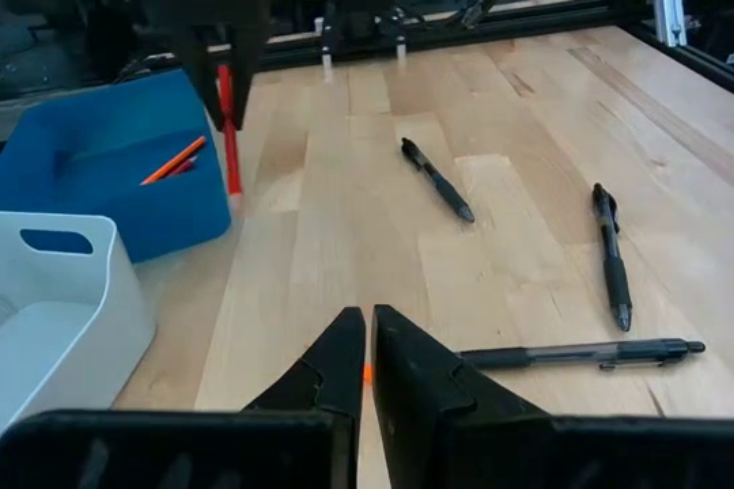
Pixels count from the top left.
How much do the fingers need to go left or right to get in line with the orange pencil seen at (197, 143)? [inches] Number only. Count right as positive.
-6
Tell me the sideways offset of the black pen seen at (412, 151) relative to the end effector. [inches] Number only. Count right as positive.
+3
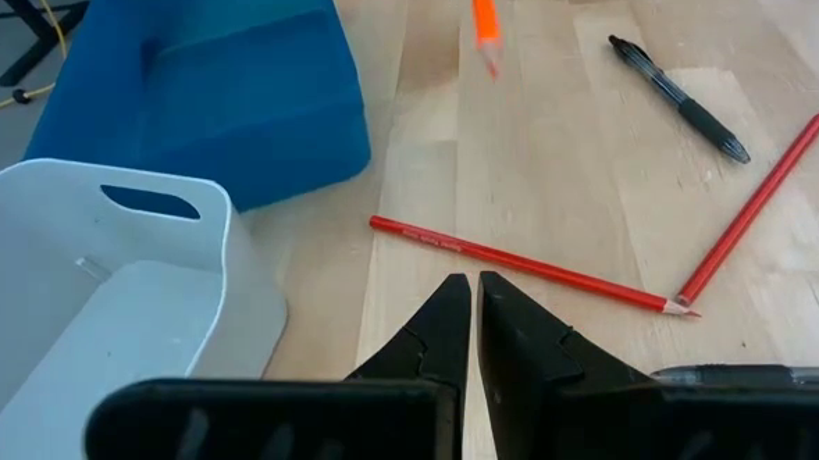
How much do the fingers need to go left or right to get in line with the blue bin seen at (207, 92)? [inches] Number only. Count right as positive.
-8
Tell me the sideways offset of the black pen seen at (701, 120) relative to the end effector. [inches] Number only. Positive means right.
+6
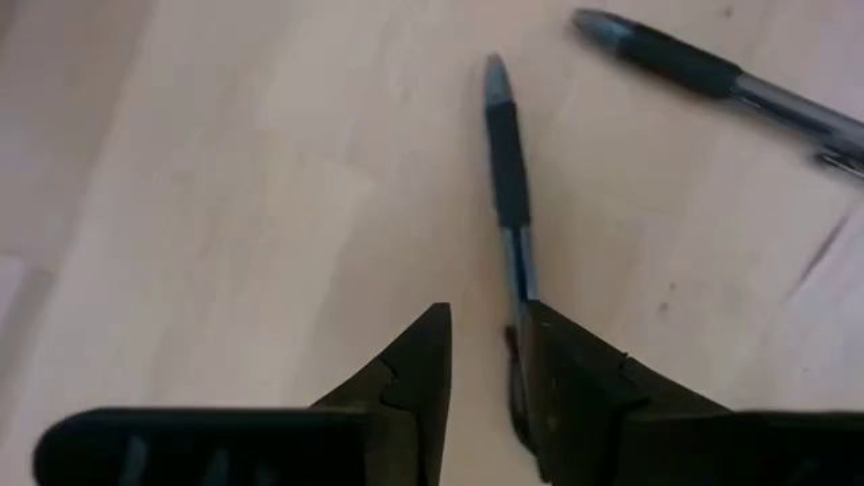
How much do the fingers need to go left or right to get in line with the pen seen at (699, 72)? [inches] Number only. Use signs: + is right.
+3
